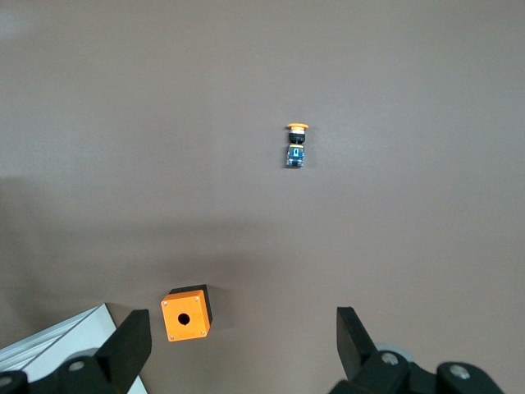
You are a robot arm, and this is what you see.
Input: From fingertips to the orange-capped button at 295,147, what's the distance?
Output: Something like 440 mm.
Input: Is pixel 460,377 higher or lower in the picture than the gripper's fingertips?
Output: Pixel 460,377 is lower in the picture.
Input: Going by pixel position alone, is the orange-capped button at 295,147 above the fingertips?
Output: Yes.
